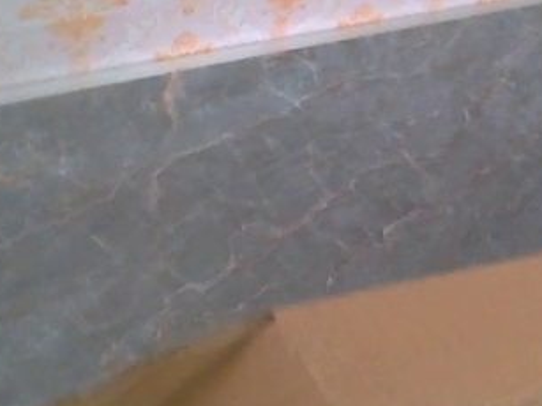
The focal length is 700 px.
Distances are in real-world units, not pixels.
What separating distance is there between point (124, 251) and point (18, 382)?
8.3cm

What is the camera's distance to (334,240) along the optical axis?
406mm

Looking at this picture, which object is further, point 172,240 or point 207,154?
point 207,154

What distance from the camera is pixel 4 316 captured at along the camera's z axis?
13.70 inches

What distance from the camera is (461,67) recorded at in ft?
1.679

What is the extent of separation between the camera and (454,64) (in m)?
0.513

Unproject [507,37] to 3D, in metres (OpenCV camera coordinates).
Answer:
(0.190, -0.133, 0.544)

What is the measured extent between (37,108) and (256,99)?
0.425ft

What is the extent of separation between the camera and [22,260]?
14.42 inches

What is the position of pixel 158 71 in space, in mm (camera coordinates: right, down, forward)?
(-70, -83, 452)

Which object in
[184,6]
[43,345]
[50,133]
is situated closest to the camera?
[43,345]

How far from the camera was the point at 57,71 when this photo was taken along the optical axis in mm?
450

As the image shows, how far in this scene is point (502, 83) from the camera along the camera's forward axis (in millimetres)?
511

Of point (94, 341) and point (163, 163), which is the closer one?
point (94, 341)

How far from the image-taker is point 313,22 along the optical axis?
517mm

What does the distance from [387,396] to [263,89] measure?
0.327 m

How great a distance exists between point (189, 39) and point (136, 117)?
8.0 cm

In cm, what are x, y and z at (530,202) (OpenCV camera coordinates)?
(17.5, -0.1, 45.1)

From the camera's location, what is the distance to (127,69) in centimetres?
44.9

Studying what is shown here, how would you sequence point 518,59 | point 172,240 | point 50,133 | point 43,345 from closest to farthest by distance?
point 43,345 < point 172,240 < point 50,133 < point 518,59

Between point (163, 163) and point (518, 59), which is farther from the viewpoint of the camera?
point (518, 59)

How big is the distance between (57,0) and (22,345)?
0.633ft

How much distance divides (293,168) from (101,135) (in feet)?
0.372
